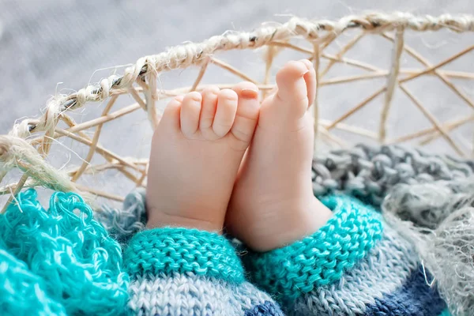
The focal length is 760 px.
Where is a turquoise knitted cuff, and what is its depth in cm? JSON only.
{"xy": [318, 251], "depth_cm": 29.3}
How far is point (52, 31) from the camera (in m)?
0.42
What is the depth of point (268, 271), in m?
0.30
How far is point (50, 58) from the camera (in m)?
0.42
